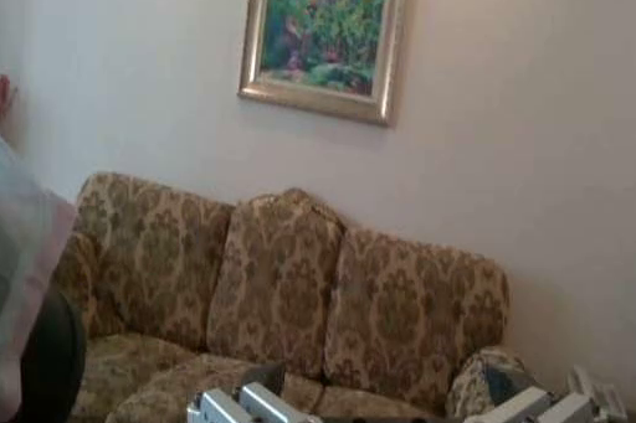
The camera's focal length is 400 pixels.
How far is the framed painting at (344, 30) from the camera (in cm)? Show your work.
True size ≈ 77.7 cm
Edge pixels: (247, 18), (399, 37)
Size in the image = √((399 - 247)² + (37 - 18)²) = 153 px
Depth = focal length · true size / size in the image = 400 · 77.7 / 153 = 203.1 cm
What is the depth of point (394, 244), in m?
1.756
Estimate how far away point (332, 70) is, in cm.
204.0
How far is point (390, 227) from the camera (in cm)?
200.7
